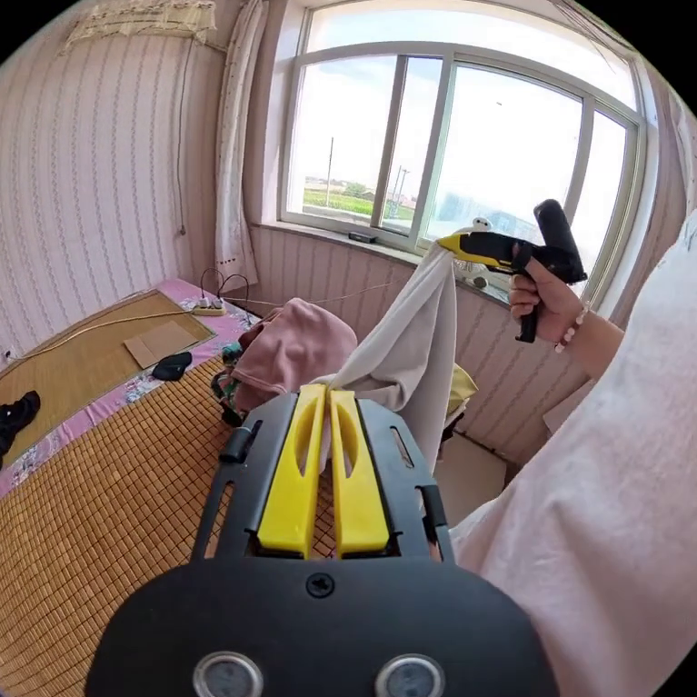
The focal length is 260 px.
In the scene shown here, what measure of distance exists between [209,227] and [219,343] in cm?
128.3

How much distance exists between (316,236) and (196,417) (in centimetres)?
126.7

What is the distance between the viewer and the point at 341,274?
1587 mm

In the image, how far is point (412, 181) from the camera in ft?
4.210

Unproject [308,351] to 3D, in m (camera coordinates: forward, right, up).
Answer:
(0.666, -0.104, -0.006)

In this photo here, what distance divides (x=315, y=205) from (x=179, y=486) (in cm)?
180.8

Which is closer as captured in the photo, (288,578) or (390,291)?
(288,578)

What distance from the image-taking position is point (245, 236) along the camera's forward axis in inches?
69.28

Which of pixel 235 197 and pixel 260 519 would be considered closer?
pixel 260 519

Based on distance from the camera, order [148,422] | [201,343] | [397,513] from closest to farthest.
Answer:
1. [397,513]
2. [148,422]
3. [201,343]

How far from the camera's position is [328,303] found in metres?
1.737

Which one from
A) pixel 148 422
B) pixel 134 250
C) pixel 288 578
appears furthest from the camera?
pixel 134 250

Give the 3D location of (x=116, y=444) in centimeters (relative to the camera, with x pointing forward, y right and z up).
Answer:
(54.7, -71.6, -27.2)

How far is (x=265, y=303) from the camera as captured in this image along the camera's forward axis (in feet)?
6.530

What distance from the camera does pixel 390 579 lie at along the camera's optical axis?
0.041 meters

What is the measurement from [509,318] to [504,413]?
0.588 m

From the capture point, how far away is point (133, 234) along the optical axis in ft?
4.159

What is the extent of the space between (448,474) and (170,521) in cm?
140.2

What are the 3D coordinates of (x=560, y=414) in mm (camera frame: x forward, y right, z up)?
(1059, 1127, -303)

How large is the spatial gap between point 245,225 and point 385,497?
206.8cm

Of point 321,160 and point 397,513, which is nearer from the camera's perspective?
point 397,513

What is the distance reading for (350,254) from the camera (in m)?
1.491

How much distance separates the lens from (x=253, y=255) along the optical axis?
187.6cm
